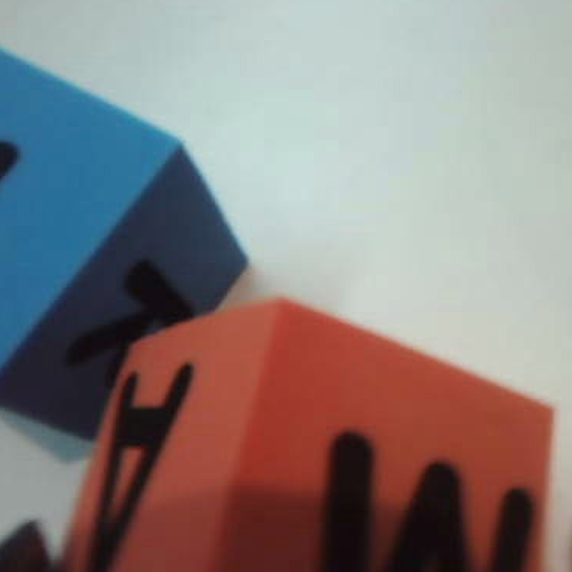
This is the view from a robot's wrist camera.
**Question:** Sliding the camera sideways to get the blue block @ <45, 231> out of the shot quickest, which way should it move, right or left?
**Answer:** Right.

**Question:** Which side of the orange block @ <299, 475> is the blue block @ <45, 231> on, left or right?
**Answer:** Left.

